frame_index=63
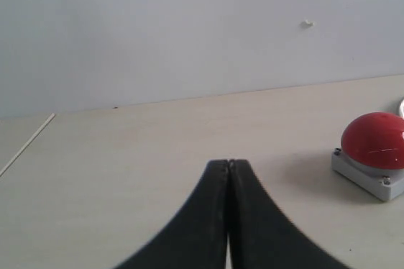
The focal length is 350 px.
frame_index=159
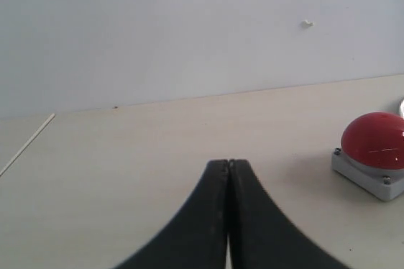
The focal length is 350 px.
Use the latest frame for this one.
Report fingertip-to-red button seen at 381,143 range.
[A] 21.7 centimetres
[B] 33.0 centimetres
B
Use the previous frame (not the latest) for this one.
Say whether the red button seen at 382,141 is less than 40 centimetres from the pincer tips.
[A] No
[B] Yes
B
